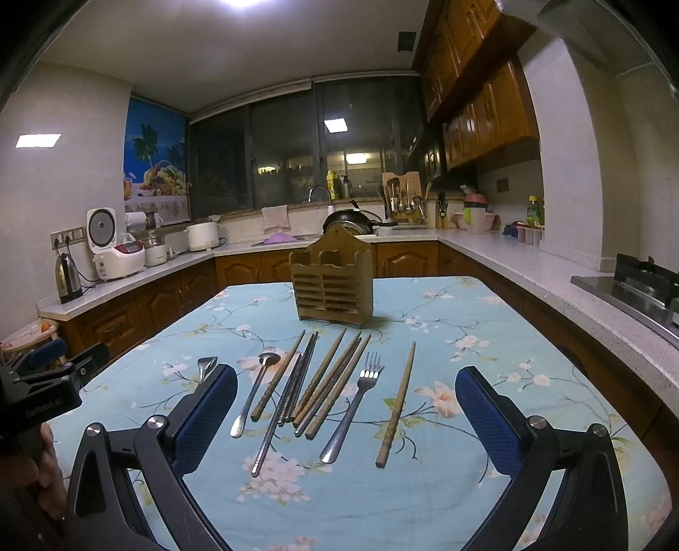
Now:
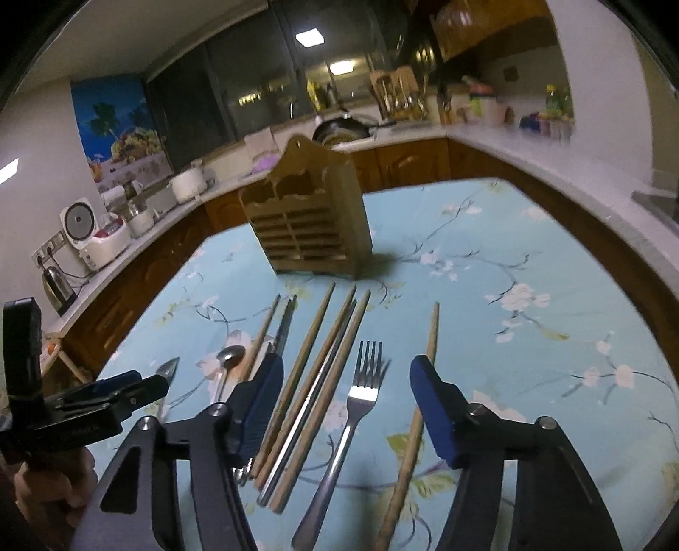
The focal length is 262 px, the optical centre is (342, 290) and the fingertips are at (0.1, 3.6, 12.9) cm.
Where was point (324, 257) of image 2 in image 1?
[342, 310]
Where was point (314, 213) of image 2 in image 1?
[342, 279]
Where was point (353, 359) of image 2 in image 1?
[361, 364]
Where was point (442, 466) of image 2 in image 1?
[417, 412]
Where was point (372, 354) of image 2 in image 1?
[374, 361]
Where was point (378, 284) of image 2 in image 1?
[376, 331]
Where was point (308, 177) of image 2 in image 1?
[338, 255]
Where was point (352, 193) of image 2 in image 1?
[368, 272]
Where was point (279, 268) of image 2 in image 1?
[303, 314]
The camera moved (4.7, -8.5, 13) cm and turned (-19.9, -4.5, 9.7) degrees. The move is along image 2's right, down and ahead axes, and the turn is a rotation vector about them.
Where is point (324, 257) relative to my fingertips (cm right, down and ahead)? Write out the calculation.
Match in image 1: (342, 310)
Lens distortion: small
Without the rotation = (342, 310) rotated by (19.9, 4.5, -9.7) degrees = (359, 215)
Parallax in y = 215 - 257 = -42 px
Pixels from centre = 215 - 290 = -75 px
Depth = (focal length * move down - pixels from centre * move ahead) / parallax = (262 * (-8.5) - (-75) * 13) / (-42) = (-2227 - (-975)) / (-42) = -1252 / (-42) = 29.8 cm
Right of the camera = (x - centre x) * depth / focal length = (324 - 342) * 29.8 / 262 = -2.0 cm
Down from the camera = (y - centre y) * depth / focal length = (257 - 290) * 29.8 / 262 = -3.8 cm
From the fingertips = (right, down, depth) - fingertips = (-2.0, -3.8, 29.8) - (0.1, 3.6, 12.9) = (-2.1, -7.4, 16.9) cm
Between the fingers? no
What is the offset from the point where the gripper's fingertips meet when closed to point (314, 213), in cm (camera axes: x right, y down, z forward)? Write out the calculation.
Match in image 1: (342, 279)
Lens distortion: small
Without the rotation = (342, 279) rotated by (19.9, 4.5, -9.7) degrees = (353, 181)
Parallax in x = 353 - 314 = 39 px
Pixels from centre = 353 - 342 = 11 px
Depth = (focal length * move right - pixels from centre * move ahead) / parallax = (262 * 4.7 - 11 * 13) / 39 = (1231.4 - 143) / 39 = 1088.4 / 39 = 27.9 cm
Right of the camera ≈ -3.2 cm
Down from the camera ≈ -8.5 cm
From the fingertips = (right, down, depth) - fingertips = (-3.2, -8.5, 27.9) - (0.1, 3.6, 12.9) = (-3.3, -12.1, 15.0) cm
Between the fingers? no
